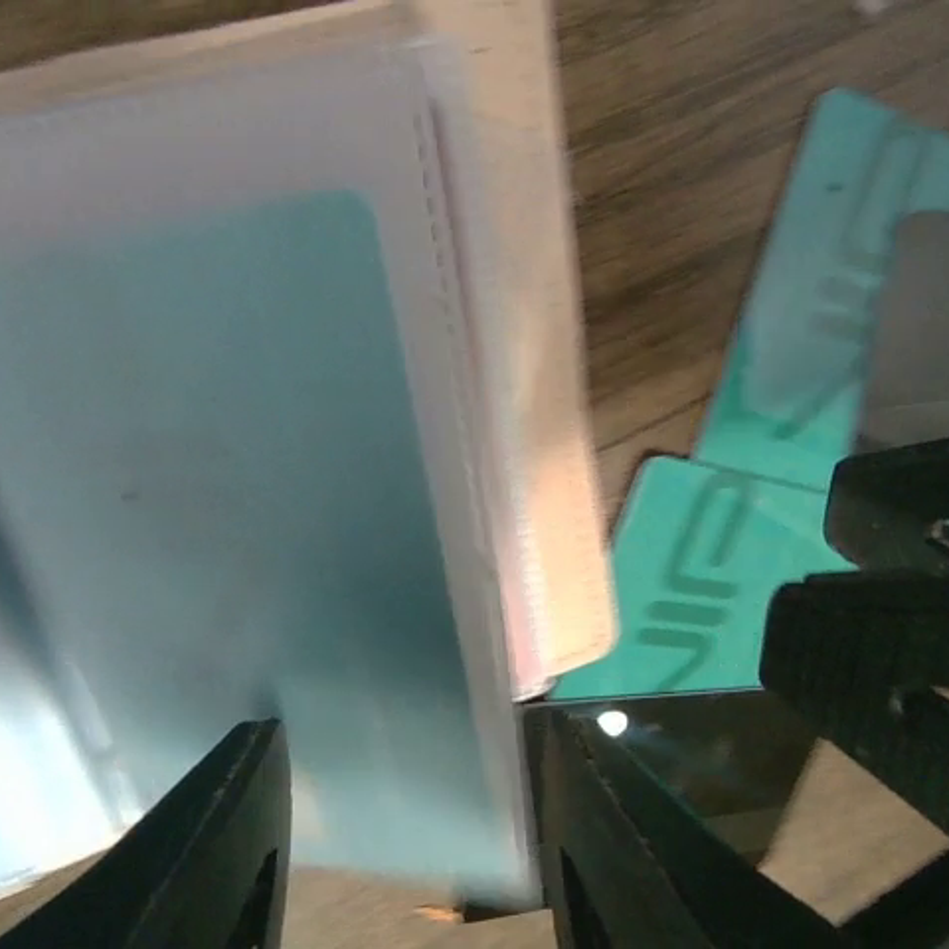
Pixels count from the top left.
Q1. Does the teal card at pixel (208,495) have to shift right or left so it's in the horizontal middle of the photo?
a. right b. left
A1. a. right

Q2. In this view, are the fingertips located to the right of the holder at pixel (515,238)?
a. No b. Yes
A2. a. No

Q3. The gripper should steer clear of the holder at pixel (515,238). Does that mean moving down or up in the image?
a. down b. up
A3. a. down

